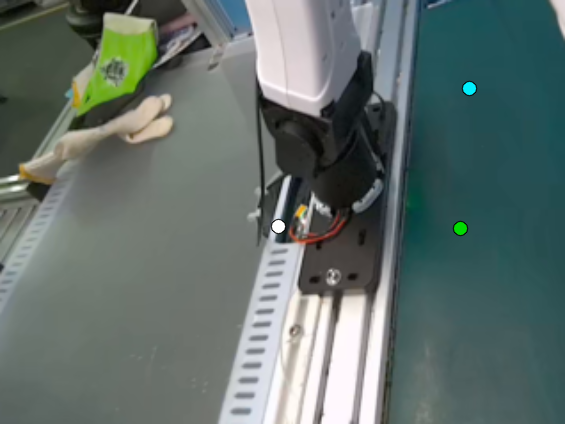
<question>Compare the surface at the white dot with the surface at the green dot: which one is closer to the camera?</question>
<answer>the surface at the green dot</answer>
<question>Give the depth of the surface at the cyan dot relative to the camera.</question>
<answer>20.6 inches</answer>
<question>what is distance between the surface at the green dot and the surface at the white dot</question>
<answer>7.3 inches</answer>
